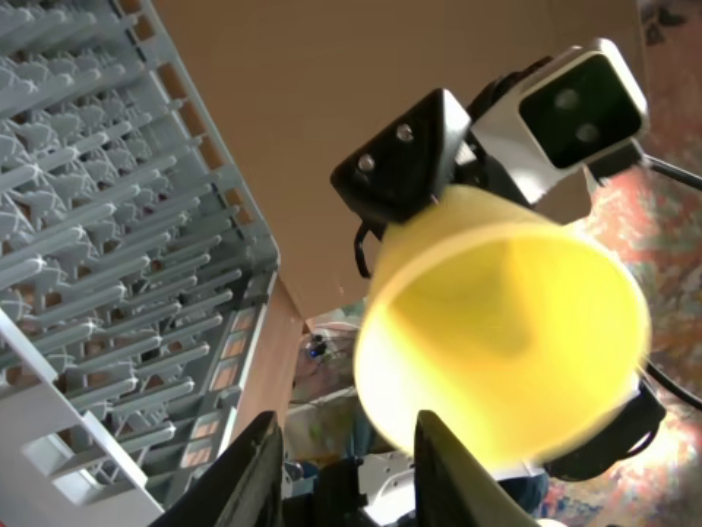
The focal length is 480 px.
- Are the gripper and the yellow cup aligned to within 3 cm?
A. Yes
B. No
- B
